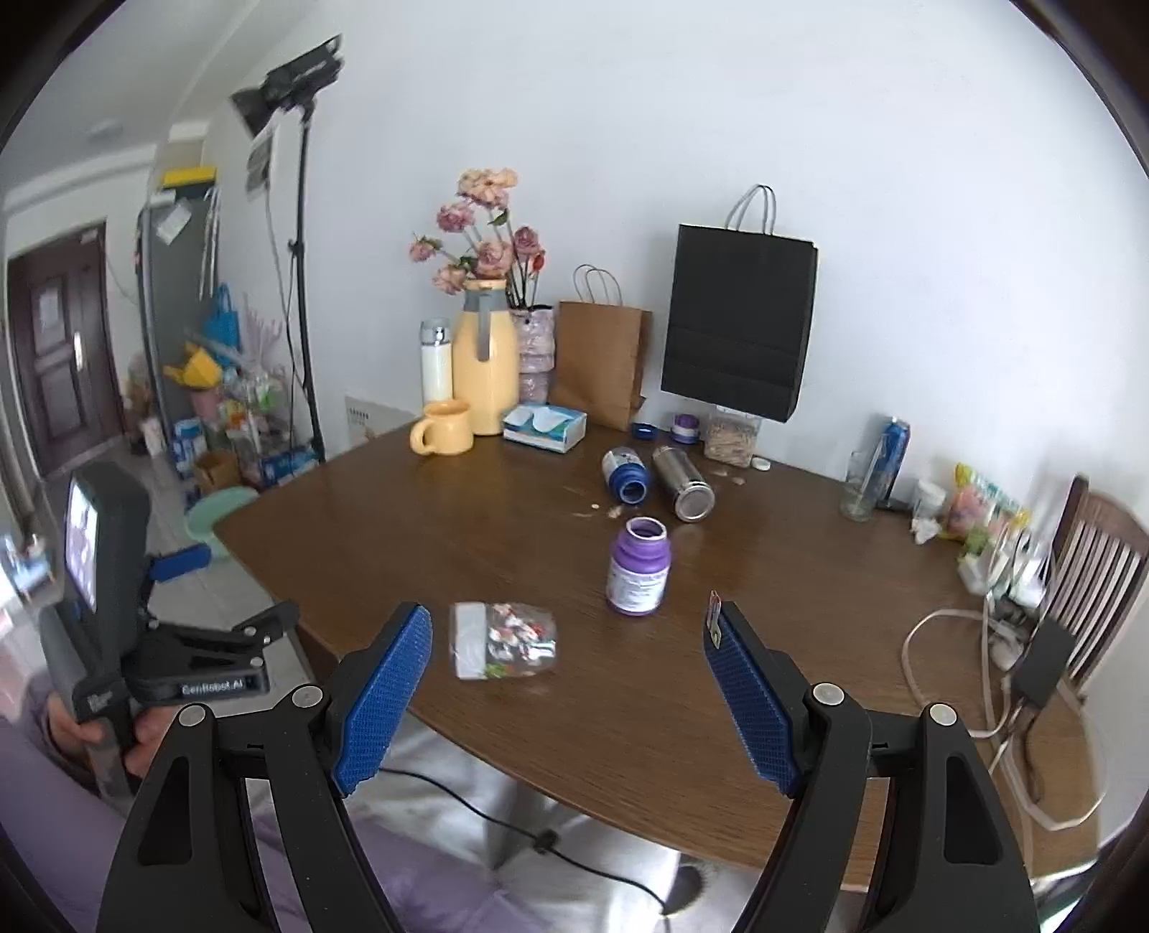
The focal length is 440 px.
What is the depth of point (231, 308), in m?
1.873
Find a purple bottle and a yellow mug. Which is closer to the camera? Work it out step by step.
Purple bottle: pixel (640, 568), depth ≈ 43.6 cm
Yellow mug: pixel (442, 429), depth ≈ 76.6 cm
Comparison: 43.6 < 76.6
Closer: purple bottle
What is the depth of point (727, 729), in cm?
34.0
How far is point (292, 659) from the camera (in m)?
1.158
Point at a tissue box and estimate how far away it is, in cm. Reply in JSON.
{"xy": [544, 425], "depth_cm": 79.0}
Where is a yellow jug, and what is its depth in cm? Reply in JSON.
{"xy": [485, 359], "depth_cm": 79.0}
